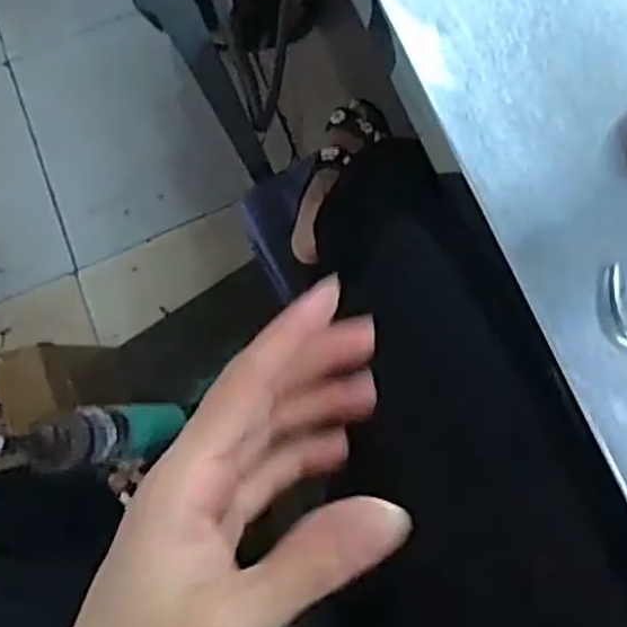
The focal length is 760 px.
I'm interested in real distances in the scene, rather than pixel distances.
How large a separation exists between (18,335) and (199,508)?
1109 mm

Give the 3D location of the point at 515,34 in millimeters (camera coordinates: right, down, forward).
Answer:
(129, -178, 448)

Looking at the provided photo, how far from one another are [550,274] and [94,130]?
1043 millimetres

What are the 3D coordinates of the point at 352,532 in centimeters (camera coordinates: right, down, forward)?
(1.3, 6.4, 24.7)

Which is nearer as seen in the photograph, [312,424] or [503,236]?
[312,424]

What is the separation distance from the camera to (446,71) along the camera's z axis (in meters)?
0.448

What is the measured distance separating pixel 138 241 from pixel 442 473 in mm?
928

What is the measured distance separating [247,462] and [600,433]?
21.2cm

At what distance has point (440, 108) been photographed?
17.51 inches

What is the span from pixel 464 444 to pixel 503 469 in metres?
0.026

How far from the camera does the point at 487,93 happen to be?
0.446 m

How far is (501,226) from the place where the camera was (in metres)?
0.439

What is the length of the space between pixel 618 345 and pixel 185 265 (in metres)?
0.937

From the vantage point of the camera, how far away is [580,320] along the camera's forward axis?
0.427 meters

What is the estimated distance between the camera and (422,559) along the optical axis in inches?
17.59

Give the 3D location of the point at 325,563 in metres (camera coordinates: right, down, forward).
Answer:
(0.005, 0.072, 0.246)

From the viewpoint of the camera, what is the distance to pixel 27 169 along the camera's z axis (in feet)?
4.200

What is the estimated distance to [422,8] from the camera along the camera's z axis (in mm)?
452

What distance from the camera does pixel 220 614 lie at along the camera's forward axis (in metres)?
0.243
